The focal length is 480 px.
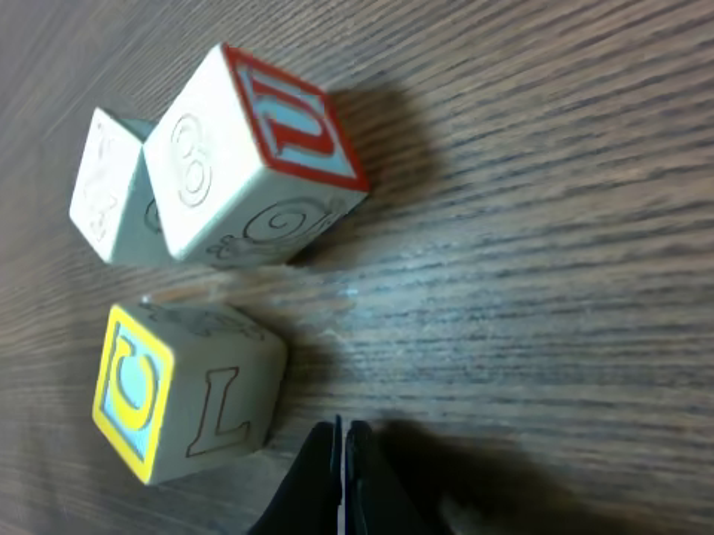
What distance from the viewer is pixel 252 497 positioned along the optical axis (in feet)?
0.390

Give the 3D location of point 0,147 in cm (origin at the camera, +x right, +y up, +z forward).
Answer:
(-20.9, 7.0, 27.4)

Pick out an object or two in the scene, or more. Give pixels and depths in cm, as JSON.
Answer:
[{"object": "yellow-faced cube", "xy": [191, 393], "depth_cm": 9.4}, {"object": "red-edged cube", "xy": [261, 150], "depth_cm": 7.8}]

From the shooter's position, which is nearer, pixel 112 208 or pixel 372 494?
pixel 372 494

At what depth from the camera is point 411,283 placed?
0.305 feet

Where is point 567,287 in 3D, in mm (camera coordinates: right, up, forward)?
(32, -3, 75)

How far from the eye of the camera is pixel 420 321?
0.091 metres

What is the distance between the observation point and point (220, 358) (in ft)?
0.320

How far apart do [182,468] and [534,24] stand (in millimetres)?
107

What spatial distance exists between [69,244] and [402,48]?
0.170m

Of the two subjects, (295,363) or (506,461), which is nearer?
(506,461)

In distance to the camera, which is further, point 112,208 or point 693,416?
point 112,208

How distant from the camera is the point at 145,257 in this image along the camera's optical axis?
11.6 cm

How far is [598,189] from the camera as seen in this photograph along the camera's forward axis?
2.87 inches

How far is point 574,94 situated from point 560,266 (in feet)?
0.089

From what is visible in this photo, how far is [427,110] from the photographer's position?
0.304ft

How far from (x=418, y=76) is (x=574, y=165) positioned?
3.6 cm

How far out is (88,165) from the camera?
0.391 feet
